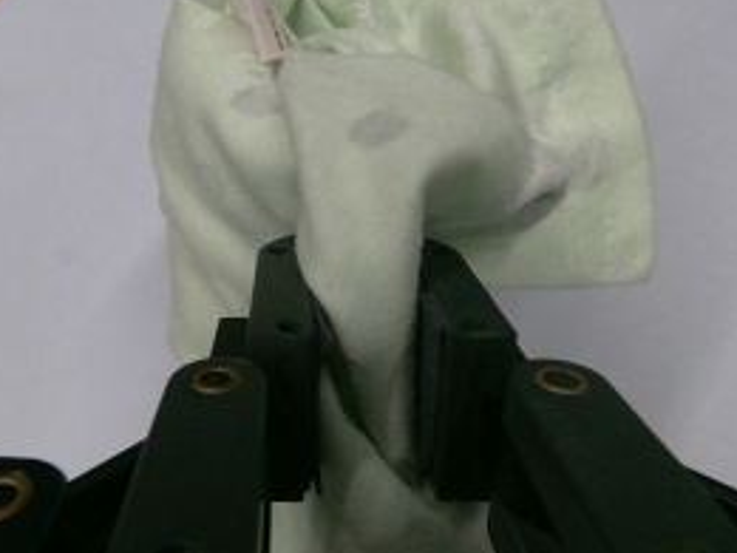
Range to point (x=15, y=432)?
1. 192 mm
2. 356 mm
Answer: 1.
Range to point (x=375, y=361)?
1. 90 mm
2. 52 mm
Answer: 1.
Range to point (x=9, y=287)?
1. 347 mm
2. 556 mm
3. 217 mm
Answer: 3.
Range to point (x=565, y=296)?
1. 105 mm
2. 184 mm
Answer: 2.
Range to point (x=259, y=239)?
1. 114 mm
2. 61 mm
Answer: 1.
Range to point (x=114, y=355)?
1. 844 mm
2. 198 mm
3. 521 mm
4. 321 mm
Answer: 2.
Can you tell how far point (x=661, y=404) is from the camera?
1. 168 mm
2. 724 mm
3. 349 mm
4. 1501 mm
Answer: 1.
